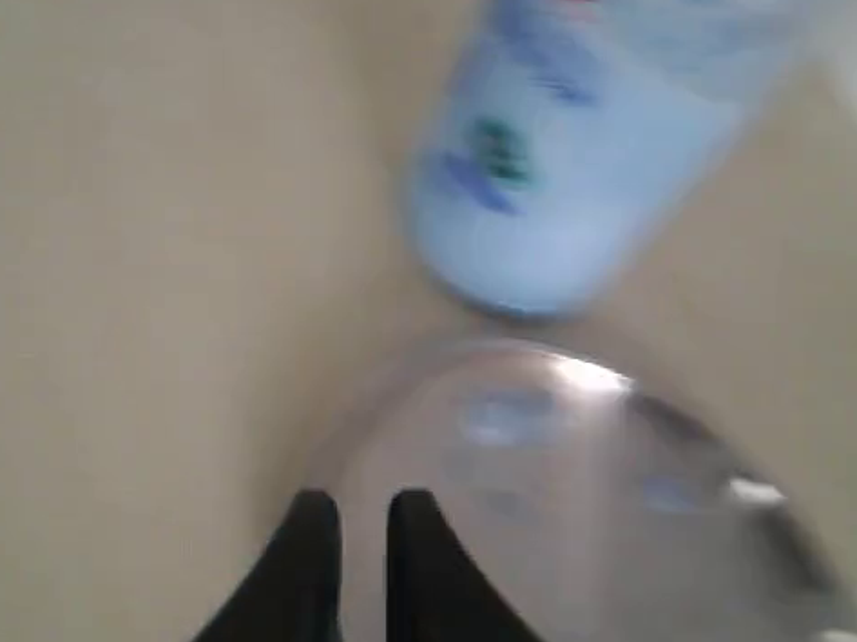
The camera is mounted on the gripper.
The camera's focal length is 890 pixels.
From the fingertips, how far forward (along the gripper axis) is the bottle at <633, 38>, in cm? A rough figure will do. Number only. 15
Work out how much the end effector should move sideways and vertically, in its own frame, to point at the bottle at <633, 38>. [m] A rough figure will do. right: 0.07, up: 0.06
